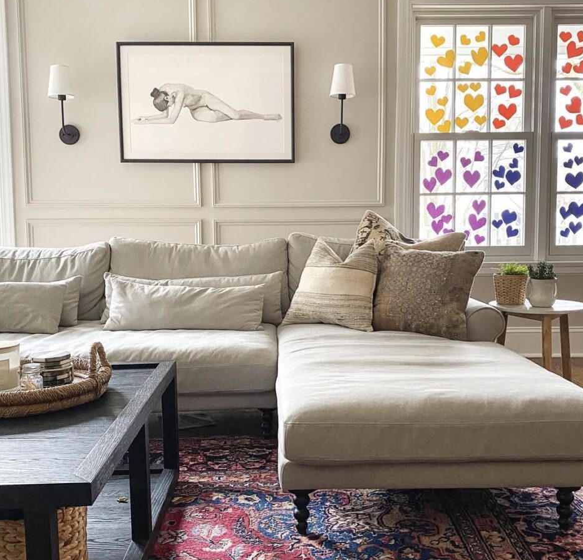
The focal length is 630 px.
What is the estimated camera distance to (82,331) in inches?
113

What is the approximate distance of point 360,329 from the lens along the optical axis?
274cm

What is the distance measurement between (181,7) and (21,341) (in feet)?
7.52

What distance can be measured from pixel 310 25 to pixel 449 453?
2.97m

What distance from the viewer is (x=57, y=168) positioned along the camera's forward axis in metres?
3.89

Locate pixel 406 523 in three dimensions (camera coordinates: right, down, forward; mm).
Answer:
(344, 726, 1874)

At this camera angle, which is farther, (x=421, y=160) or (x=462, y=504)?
(x=421, y=160)

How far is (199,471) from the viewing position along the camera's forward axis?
2.29m

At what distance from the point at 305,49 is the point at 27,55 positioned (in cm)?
170

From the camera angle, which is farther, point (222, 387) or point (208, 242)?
point (208, 242)

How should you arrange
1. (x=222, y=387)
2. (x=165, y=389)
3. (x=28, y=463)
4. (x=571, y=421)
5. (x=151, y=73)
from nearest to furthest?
1. (x=28, y=463)
2. (x=571, y=421)
3. (x=165, y=389)
4. (x=222, y=387)
5. (x=151, y=73)

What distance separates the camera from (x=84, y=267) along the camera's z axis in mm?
3094

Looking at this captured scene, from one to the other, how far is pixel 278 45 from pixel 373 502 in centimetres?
283

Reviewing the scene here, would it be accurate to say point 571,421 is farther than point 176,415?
No

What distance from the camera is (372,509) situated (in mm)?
1963

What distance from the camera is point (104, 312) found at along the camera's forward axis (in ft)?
10.00

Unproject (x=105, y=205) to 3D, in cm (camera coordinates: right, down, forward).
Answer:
(-116, -47, 391)

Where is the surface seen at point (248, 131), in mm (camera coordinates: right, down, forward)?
(-268, -921, 3889)

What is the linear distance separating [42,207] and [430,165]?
2481mm

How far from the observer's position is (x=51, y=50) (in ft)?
12.5

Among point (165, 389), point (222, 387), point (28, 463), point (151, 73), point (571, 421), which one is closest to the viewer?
point (28, 463)

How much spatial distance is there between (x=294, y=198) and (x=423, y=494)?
229 centimetres

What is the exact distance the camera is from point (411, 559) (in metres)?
1.67
